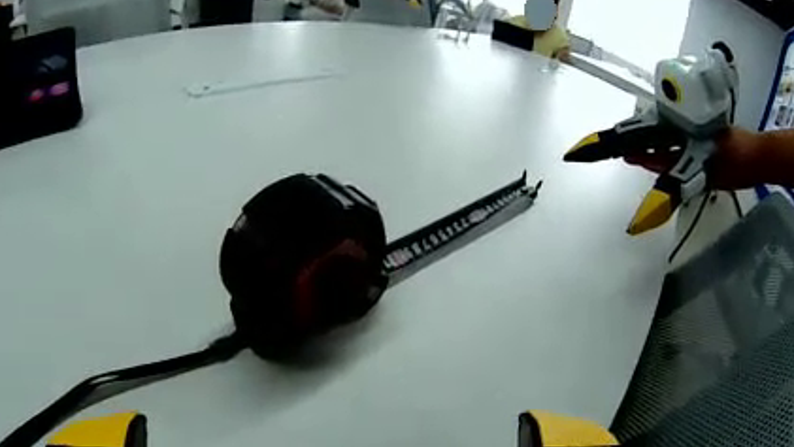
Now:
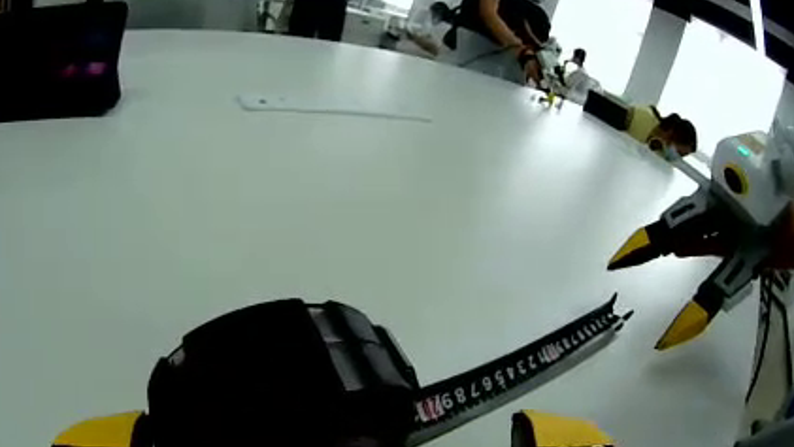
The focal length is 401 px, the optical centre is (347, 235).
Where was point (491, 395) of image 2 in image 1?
[437, 247]
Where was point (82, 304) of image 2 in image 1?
[124, 258]
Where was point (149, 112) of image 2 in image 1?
[111, 118]
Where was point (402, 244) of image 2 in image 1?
[348, 167]
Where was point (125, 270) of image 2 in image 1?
[148, 227]
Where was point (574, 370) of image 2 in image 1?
[501, 229]
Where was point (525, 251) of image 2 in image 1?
[447, 157]
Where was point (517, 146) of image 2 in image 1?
[429, 80]
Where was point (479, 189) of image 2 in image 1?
[401, 119]
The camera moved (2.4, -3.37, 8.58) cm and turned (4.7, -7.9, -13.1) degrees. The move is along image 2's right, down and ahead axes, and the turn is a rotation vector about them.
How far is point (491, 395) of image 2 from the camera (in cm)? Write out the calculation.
In image 1: (437, 247)
Lens distortion: too large to triangulate
Estimated depth ≈ 19.8 cm
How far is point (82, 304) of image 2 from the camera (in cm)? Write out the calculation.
In image 1: (124, 258)
Lens distortion: too large to triangulate
Estimated depth ≈ 18.7 cm
